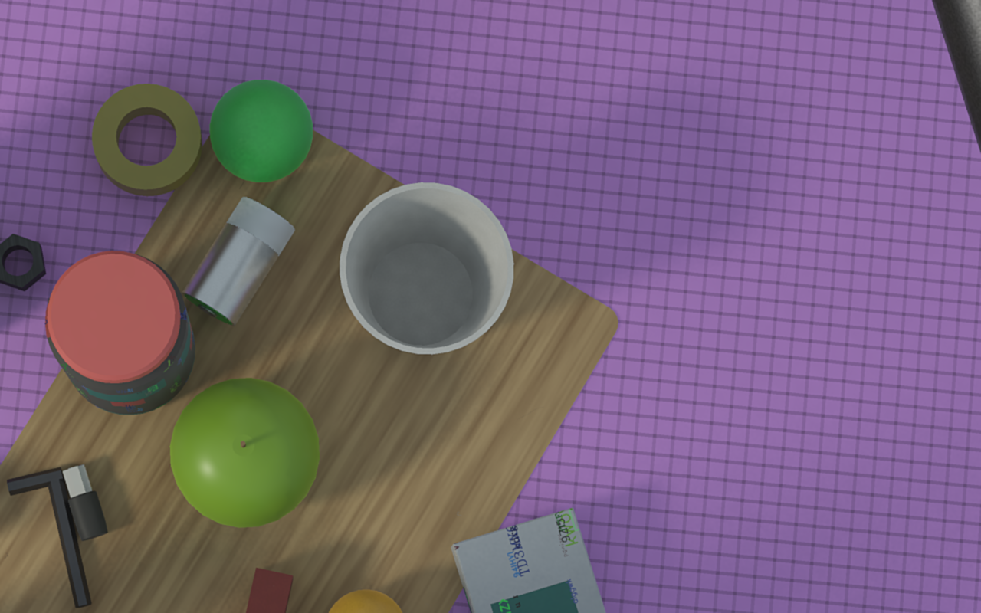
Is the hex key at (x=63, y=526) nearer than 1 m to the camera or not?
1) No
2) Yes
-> 1)
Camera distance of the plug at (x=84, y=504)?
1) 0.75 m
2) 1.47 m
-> 2)
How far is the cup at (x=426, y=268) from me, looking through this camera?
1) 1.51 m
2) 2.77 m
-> 1)
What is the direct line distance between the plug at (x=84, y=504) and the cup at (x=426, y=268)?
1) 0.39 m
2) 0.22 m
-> 2)
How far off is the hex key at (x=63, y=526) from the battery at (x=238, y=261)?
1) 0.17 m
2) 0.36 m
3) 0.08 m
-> 1)
